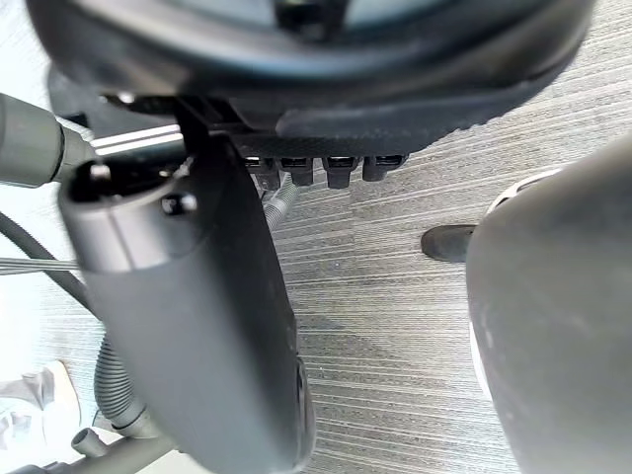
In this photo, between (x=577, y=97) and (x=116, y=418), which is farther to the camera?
(x=577, y=97)

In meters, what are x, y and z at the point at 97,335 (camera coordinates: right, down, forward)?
(-0.740, 0.319, 0.987)

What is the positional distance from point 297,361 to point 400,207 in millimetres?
542

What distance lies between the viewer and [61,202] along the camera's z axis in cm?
4.4

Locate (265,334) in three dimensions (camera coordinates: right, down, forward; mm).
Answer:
(-11, 20, 61)

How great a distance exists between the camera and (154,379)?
0.055 meters

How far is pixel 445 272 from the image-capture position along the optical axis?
21.70 inches

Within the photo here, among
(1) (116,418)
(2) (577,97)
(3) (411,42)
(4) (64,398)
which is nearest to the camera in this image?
(3) (411,42)

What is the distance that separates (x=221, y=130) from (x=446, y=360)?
603 millimetres

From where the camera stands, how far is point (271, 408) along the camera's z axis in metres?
0.062

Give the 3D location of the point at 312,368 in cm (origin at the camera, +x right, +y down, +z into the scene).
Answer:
(-1.8, 29.0, 66.7)

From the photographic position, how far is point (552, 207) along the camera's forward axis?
15.6cm

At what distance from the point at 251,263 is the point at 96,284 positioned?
2.5cm

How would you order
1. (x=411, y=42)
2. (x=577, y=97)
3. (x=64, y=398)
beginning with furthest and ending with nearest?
(x=64, y=398) → (x=577, y=97) → (x=411, y=42)

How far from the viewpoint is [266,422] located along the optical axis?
0.204 feet

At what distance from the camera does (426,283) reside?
567 millimetres

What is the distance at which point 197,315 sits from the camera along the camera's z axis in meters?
0.051

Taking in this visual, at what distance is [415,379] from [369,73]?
2.072 ft

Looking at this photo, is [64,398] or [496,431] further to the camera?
[64,398]

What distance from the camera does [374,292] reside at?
60.9 cm

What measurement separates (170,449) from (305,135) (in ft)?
1.620

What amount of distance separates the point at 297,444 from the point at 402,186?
1.850ft

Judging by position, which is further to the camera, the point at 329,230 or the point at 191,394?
the point at 329,230
